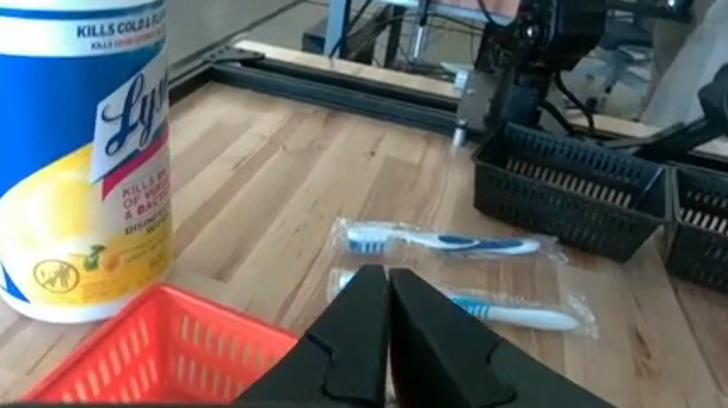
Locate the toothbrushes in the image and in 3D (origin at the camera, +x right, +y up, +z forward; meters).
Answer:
(443, 242), at (0.060, -0.030, 0.430)

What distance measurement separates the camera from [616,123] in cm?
70.3

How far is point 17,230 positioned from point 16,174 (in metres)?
0.035

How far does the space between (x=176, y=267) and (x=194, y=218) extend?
61mm

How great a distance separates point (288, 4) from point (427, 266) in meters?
4.061

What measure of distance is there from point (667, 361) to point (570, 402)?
1.181 ft

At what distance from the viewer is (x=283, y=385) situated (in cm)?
6.2

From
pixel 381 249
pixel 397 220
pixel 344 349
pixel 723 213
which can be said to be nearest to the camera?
pixel 344 349

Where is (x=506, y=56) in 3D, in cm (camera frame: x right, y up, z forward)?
(14.7, 15.3, 58.1)

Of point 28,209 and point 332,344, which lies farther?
point 28,209

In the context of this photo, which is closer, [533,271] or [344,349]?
[344,349]

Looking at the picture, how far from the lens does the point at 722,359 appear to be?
37.4cm

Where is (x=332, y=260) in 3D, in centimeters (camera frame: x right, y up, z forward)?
(-2.3, -4.1, 40.2)

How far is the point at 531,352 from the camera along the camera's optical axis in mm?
353

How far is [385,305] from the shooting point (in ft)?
0.285

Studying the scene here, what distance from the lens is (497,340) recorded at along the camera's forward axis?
0.247 feet

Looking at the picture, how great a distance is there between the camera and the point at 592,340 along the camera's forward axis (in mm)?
371

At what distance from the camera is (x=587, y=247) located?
0.453m
